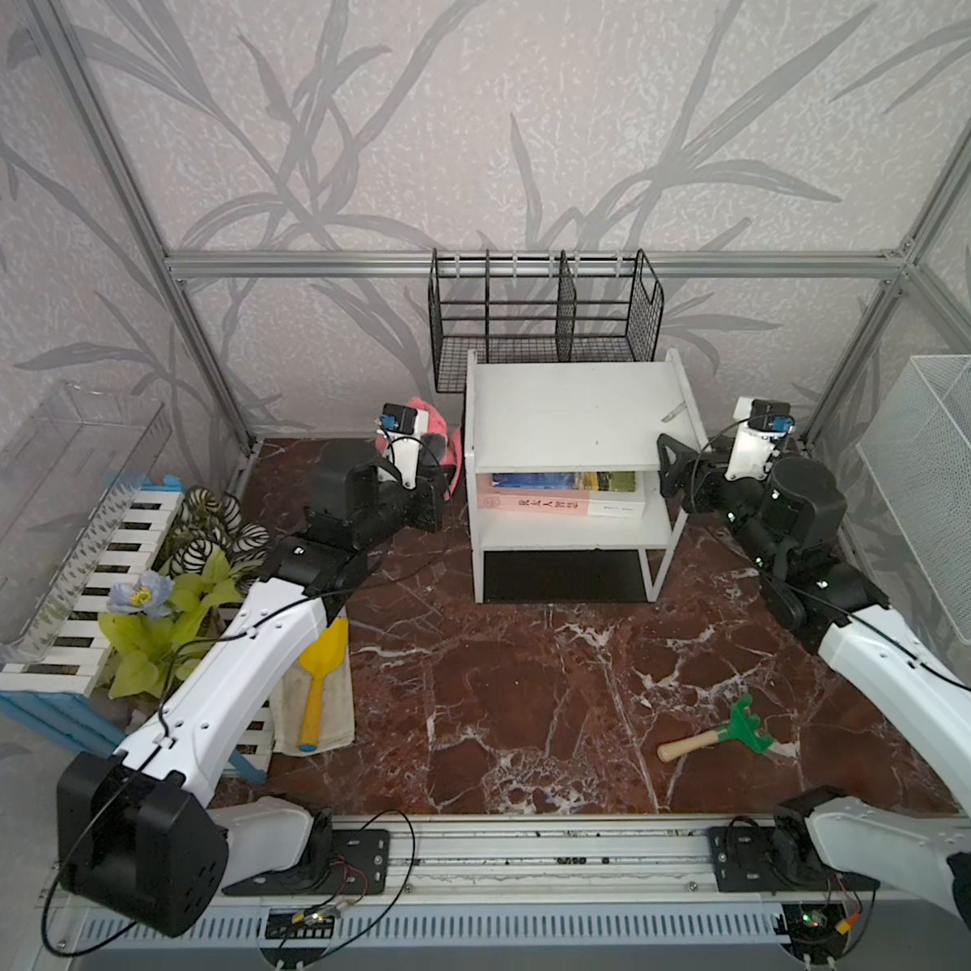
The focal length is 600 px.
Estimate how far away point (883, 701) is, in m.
0.50
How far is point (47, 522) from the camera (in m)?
0.75
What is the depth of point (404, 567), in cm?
104.0
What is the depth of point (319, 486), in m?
0.56
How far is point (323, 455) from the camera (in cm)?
57.9
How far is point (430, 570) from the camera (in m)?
1.03
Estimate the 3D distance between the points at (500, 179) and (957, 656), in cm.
98.6
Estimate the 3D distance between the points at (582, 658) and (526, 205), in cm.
70.6
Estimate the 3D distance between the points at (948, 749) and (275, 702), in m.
0.76
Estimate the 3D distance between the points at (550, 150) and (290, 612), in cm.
73.3
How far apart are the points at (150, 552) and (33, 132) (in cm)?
53.0
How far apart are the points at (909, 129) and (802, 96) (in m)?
0.17
